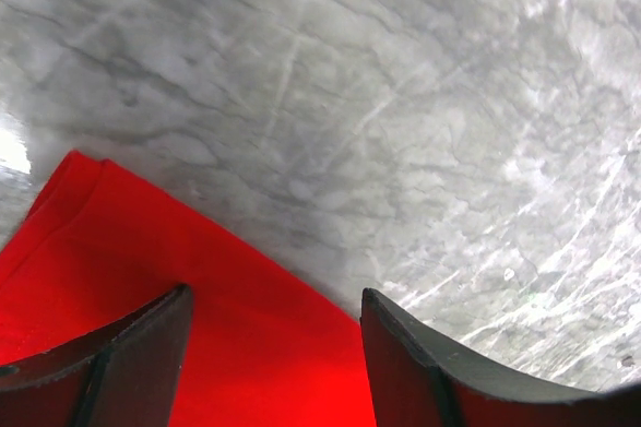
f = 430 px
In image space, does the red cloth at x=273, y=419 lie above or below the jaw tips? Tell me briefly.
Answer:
The red cloth at x=273, y=419 appears below the jaw tips in the picture.
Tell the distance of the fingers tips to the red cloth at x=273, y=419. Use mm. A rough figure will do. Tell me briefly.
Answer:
About 80 mm straight-line.
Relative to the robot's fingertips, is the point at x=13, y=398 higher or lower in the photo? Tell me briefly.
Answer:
In the photo, the point at x=13, y=398 appears lower than the robot's fingertips.
